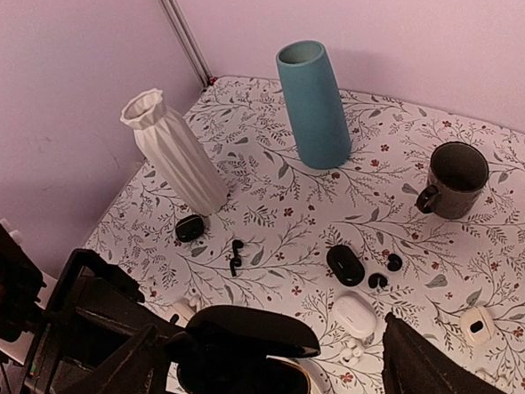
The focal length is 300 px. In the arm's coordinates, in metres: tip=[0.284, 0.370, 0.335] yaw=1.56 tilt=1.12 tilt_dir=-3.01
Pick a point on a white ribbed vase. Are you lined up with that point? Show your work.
White ribbed vase: at (165, 140)
Going straight down, the gripper lands at: (280, 344)
Offset right in the picture ≈ -0.183 m
Offset up in the picture ≈ 0.280 m
Picture right, in the arm's axes = (cos(yaw), sin(yaw)) = (cos(1.56), sin(1.56)) = (0.011, 1.000)
Picture up, in the arm's axes = (-sin(yaw), cos(yaw)) = (-1.000, 0.011)
Move = offset right × picture right + offset up × picture up = -0.183 × (0.011, 1.000) + 0.280 × (-1.000, 0.011) = (-0.282, -0.180) m
Goal = tip + move = (0.284, 0.370) + (-0.282, -0.180) = (0.002, 0.190) m
Distance to move = √((-0.282)² + (-0.180)²) = 0.335 m
Lined up (within 0.02 m)? 0.335 ≥ 0.02, so no
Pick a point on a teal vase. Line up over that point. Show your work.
Teal vase: at (312, 97)
Going straight down, the gripper lands at: (280, 344)
Offset right in the picture ≈ 0.021 m
Offset up in the picture ≈ 0.333 m
Picture right, in the arm's axes = (cos(yaw), sin(yaw)) = (cos(1.56), sin(1.56)) = (0.011, 1.000)
Picture up, in the arm's axes = (-sin(yaw), cos(yaw)) = (-1.000, 0.011)
Move = offset right × picture right + offset up × picture up = 0.021 × (0.011, 1.000) + 0.333 × (-1.000, 0.011) = (-0.333, 0.025) m
Goal = tip + move = (0.284, 0.370) + (-0.333, 0.025) = (-0.049, 0.395) m
Distance to move = √((-0.333)² + 0.025²) = 0.334 m
Lined up before the move (within 0.02 m)? 0.334 ≥ 0.02, so no
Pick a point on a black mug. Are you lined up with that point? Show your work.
Black mug: at (458, 173)
Going straight down, the gripper lands at: (280, 344)
Offset right in the picture ≈ 0.228 m
Offset up in the picture ≈ 0.246 m
Picture right, in the arm's axes = (cos(yaw), sin(yaw)) = (cos(1.56), sin(1.56)) = (0.011, 1.000)
Picture up, in the arm's axes = (-sin(yaw), cos(yaw)) = (-1.000, 0.011)
Move = offset right × picture right + offset up × picture up = 0.228 × (0.011, 1.000) + 0.246 × (-1.000, 0.011) = (-0.243, 0.231) m
Goal = tip + move = (0.284, 0.370) + (-0.243, 0.231) = (0.041, 0.601) m
Distance to move = √((-0.243)² + 0.231²) = 0.335 m
Lined up (within 0.02 m)? 0.335 ≥ 0.02, so no
